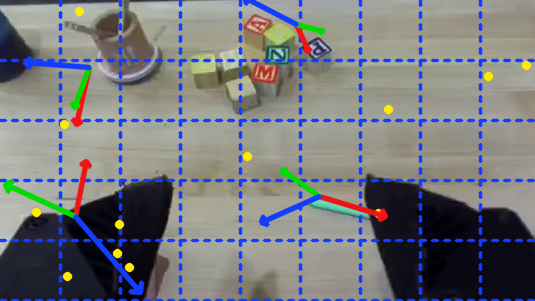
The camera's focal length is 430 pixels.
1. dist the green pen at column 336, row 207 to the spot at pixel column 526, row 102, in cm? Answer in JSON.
{"estimate_cm": 27.9}
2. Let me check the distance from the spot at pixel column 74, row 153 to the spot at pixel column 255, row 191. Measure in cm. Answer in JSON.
{"estimate_cm": 22.2}
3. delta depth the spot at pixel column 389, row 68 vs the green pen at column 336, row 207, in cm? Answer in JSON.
{"estimate_cm": 10.0}
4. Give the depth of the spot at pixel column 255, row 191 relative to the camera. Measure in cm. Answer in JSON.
{"estimate_cm": 47.5}
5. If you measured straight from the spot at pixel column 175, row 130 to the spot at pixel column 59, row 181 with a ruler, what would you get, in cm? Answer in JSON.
{"estimate_cm": 14.3}
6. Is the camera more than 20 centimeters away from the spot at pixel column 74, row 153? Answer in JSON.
{"estimate": true}
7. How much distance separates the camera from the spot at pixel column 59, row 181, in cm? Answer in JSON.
{"estimate_cm": 48.9}
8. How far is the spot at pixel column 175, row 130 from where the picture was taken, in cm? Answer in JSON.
{"estimate_cm": 51.9}
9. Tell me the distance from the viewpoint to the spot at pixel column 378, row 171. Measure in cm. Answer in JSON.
{"estimate_cm": 48.3}
